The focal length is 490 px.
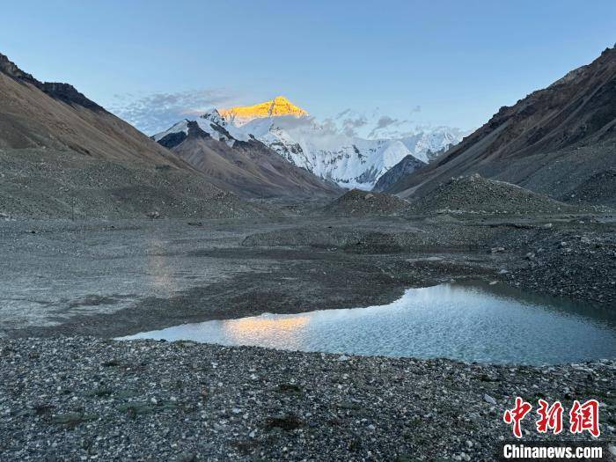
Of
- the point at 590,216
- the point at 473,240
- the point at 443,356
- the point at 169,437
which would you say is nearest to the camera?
the point at 169,437

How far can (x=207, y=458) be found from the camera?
10.3m

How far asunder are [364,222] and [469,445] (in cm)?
6376

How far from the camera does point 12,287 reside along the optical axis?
2798 cm

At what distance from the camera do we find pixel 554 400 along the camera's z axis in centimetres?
1380

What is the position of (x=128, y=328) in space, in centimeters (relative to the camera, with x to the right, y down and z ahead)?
(-801, 435, 2180)

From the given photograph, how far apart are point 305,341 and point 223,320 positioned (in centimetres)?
515

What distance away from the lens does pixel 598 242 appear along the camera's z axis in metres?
36.0

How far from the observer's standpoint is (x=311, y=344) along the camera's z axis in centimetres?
2031

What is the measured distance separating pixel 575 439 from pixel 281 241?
140 ft

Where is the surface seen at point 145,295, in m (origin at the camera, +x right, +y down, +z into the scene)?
(-9.26, 3.66, 27.92)

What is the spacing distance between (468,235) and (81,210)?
55014 millimetres

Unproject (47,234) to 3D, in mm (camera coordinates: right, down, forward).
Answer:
(-27659, 374, 52062)

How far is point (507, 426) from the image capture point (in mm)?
11711

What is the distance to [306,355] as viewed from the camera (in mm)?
17375

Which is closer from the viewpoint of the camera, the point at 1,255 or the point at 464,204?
the point at 1,255

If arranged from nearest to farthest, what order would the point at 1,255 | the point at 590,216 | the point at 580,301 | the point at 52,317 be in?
the point at 52,317 → the point at 580,301 → the point at 1,255 → the point at 590,216

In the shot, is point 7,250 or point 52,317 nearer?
point 52,317

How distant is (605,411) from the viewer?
42.6 feet

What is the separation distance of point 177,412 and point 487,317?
704 inches

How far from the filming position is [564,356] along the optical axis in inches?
739

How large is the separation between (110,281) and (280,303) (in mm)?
12009

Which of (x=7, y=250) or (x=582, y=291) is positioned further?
(x=7, y=250)
